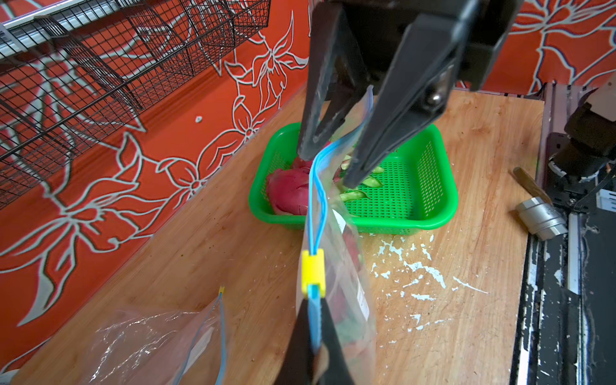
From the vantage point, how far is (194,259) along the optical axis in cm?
48.3

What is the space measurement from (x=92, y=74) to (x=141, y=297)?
414mm

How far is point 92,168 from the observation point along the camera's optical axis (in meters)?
0.42

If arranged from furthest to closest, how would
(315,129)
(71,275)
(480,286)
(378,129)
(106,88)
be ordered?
1. (71,275)
2. (106,88)
3. (480,286)
4. (315,129)
5. (378,129)

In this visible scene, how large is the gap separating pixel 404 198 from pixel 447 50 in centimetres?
40.9

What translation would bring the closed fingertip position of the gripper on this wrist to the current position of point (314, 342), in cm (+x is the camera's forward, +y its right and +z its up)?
(-2.6, 0.1, 0.3)

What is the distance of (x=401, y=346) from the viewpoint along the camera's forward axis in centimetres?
32.9

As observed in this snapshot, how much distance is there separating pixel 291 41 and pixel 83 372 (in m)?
0.92

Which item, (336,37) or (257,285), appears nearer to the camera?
(336,37)

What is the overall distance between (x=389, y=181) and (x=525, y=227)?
0.25 meters

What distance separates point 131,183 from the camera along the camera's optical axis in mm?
484

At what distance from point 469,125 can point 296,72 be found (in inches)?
23.07

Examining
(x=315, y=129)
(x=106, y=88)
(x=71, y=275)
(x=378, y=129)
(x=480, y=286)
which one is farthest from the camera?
(x=71, y=275)

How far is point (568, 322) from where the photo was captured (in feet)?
1.01

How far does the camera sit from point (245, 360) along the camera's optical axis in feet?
1.17

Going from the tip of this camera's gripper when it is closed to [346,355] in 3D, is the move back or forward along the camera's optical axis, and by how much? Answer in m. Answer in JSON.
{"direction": "forward", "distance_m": 0.178}

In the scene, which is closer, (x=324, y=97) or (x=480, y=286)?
(x=324, y=97)

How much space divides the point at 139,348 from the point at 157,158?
0.36 m

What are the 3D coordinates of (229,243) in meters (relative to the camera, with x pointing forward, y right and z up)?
(0.491, -0.188, -0.121)

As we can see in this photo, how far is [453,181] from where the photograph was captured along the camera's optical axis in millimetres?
364

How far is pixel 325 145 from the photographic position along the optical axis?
14.4 cm

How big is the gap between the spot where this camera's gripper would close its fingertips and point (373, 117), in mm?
89

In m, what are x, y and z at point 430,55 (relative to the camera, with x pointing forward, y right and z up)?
(0.098, 0.054, 0.056)

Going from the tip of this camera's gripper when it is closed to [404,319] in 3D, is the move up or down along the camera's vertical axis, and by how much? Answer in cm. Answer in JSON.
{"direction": "down", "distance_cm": 15.1}

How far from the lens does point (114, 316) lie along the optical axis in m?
0.44

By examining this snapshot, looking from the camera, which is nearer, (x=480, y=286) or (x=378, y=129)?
(x=378, y=129)

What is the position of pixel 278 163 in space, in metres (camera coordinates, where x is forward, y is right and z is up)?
(0.524, -0.081, 0.053)
